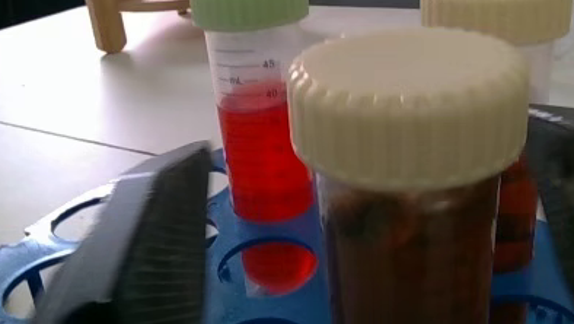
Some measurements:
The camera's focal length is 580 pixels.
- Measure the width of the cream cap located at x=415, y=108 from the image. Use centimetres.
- Approx. 3.1 centimetres.
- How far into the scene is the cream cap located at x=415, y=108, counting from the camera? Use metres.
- Approx. 0.071 metres.
